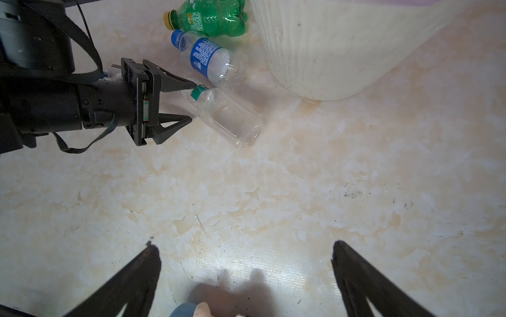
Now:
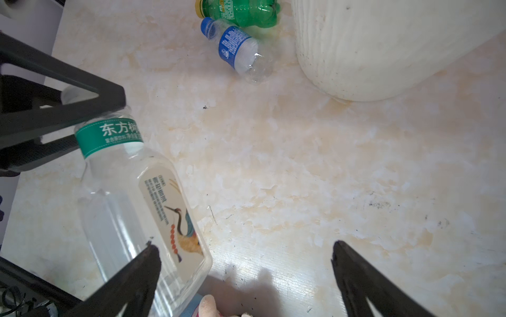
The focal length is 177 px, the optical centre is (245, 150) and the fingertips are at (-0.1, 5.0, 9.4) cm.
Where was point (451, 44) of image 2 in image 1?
[391, 50]
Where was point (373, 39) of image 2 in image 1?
[325, 50]
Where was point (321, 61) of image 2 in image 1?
[286, 68]
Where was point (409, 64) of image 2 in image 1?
[361, 68]
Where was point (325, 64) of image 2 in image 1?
[290, 71]
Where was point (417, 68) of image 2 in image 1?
[369, 70]
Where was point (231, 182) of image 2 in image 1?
[215, 189]
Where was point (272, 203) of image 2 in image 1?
[256, 205]
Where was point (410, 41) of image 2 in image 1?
[356, 50]
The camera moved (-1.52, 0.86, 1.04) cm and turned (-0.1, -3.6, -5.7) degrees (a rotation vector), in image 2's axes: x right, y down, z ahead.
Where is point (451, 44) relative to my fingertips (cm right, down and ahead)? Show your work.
Same point in image 1: (391, 50)
Lens distortion: small
With the camera's turn undone = (391, 50) rotated by (0.1, 3.6, 5.7) degrees = (421, 60)
Shift in x = 421 - 451 = -30 px
Pixels from centre = 421 - 245 = 176 px
Depth = (focal length * move right - pixels from centre * move ahead) / shift = (177 * (-1.52) - 176 * 1.04) / (-30) = (-269.04 - 183.04) / (-30) = -452.08 / (-30) = 15.1 cm
Right of the camera: about 17.6 cm
Down from the camera: about -8.4 cm
Offset = (right, down, depth) - fingertips = (17.6, -8.4, 15.1) - (-0.1, 5.0, 9.4) = (17.7, -13.4, 5.7) cm
Would the fingertips close on that exact spot? no
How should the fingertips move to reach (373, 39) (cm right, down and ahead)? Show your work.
Same point in image 1: (325, 50)
Lens distortion: small
With the camera's turn undone = (325, 50) rotated by (0.1, 3.6, 5.7) degrees = (349, 56)
Shift in x = 349 - 373 = -24 px
Pixels from centre = 349 - 245 = 104 px
Depth = (focal length * move right - pixels from centre * move ahead) / shift = (177 * (-1.52) - 104 * 1.04) / (-24) = (-269.04 - 108.16) / (-24) = -377.2 / (-24) = 15.7 cm
Right of the camera: about 11.4 cm
Down from the camera: about -9.2 cm
Offset = (right, down, depth) - fingertips = (11.4, -9.2, 15.7) - (-0.1, 5.0, 9.4) = (11.5, -14.2, 6.3) cm
Would the fingertips close on that exact spot? no
